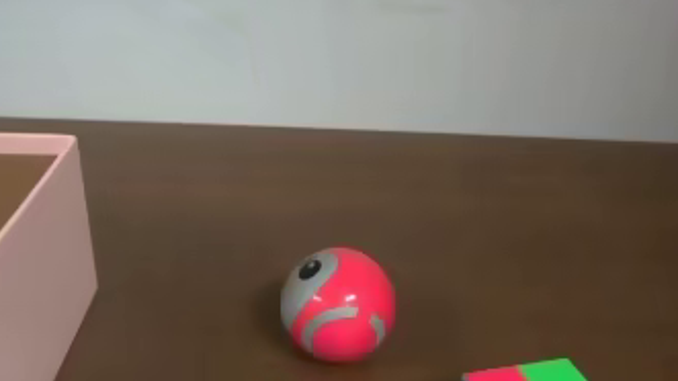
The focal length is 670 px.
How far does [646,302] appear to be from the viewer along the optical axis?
430 millimetres

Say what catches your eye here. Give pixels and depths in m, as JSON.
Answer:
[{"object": "red ball", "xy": [339, 304], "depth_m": 0.330}]

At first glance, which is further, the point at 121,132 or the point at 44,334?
the point at 121,132

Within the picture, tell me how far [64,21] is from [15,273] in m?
0.387

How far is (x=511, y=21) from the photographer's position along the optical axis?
60.2 centimetres

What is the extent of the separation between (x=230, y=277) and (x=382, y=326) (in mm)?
120

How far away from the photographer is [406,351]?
1.217 ft

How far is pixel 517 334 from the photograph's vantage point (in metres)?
0.392

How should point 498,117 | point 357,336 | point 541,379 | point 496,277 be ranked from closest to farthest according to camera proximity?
point 541,379 → point 357,336 → point 496,277 → point 498,117

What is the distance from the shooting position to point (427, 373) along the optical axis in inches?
14.09

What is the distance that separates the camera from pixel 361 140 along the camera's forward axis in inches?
24.31

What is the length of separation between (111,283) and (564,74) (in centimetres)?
43.8

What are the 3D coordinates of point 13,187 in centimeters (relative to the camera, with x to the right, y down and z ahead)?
(-18.5, -0.2, 35.7)

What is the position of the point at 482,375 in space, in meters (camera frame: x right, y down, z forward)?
(0.059, 0.078, 0.289)

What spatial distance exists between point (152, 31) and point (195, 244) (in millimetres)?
246

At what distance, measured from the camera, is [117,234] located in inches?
17.80

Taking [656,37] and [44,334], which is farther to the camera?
[656,37]

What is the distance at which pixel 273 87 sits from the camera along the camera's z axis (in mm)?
625
